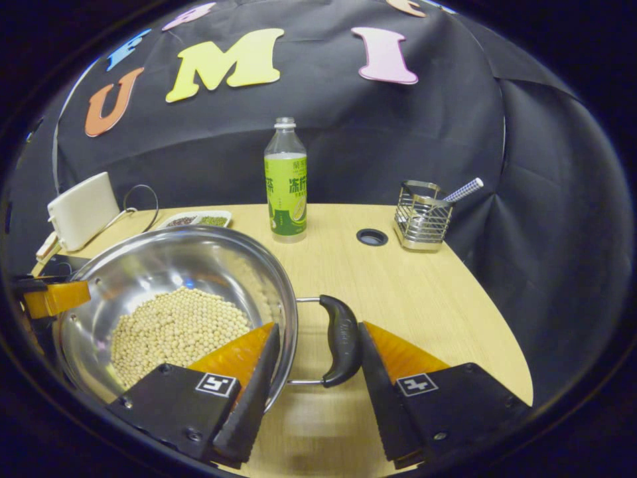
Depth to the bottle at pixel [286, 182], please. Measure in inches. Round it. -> 11
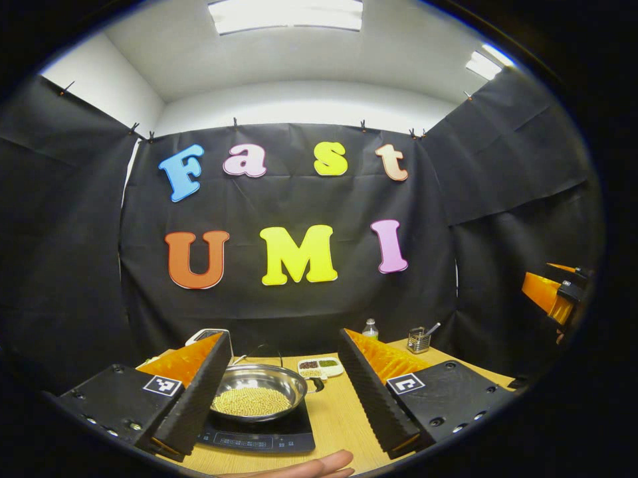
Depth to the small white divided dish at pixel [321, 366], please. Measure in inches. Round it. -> 24
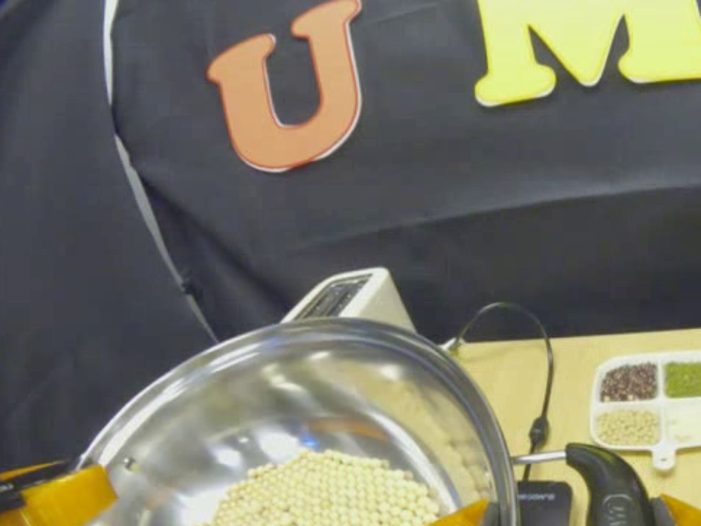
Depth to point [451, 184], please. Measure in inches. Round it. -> 27
